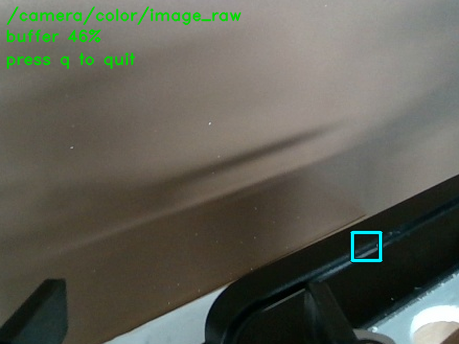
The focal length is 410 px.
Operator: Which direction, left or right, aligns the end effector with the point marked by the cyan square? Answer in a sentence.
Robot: Compared with the jaws, the point marked by the cyan square is off to the right.
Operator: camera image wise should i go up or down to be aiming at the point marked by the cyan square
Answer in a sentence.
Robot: Per the wrist feed, pointing the jaws at the point marked by the cyan square needs a move up.
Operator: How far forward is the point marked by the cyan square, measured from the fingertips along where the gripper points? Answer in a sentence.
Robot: The forward offset of the point marked by the cyan square from the gripper's fingertips along the gripper's pointing direction is 0.3 inches.
